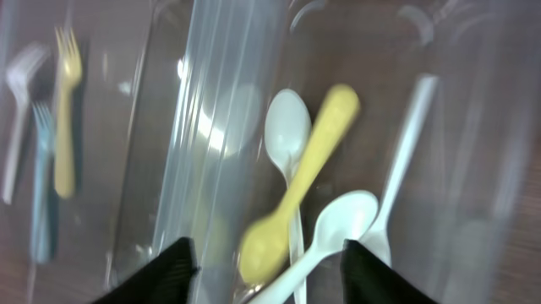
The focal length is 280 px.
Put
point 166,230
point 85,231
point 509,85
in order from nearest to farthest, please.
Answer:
point 509,85 < point 166,230 < point 85,231

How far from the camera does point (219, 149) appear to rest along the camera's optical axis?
0.228m

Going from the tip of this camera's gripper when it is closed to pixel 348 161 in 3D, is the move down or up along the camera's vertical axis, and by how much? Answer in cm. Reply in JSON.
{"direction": "up", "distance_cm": 2.7}

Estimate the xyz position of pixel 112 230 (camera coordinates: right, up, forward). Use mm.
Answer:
(-147, -75, 256)

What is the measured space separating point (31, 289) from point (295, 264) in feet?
0.918

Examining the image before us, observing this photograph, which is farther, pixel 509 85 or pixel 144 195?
pixel 144 195

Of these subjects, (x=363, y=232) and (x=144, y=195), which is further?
(x=144, y=195)

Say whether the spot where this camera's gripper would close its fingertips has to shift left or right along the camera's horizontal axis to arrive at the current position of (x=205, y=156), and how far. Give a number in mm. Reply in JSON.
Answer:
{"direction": "left", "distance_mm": 52}

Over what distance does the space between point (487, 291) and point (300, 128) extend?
0.172m

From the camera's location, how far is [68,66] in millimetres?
259

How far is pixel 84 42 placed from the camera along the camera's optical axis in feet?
0.850

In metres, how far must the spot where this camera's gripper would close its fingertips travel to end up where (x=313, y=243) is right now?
0.108

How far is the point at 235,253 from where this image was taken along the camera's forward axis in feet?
0.747

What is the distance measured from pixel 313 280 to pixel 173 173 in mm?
145

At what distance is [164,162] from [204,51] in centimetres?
10.2

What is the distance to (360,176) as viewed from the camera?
0.672 ft

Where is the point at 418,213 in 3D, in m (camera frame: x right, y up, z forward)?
(0.109, -0.045, 0.197)

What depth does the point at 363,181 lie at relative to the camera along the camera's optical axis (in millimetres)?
204

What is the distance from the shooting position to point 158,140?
0.795 feet

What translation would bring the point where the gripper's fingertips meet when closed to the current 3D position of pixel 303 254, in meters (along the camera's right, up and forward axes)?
(0.026, -0.041, 0.107)

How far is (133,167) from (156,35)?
0.121 meters

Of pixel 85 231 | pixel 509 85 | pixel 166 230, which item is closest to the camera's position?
pixel 509 85

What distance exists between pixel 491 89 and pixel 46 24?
0.391m

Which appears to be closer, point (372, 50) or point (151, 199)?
point (372, 50)

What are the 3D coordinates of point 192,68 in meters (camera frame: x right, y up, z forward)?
(-0.064, 0.070, 0.233)

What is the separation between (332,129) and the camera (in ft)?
0.651

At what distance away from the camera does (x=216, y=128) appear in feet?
0.747
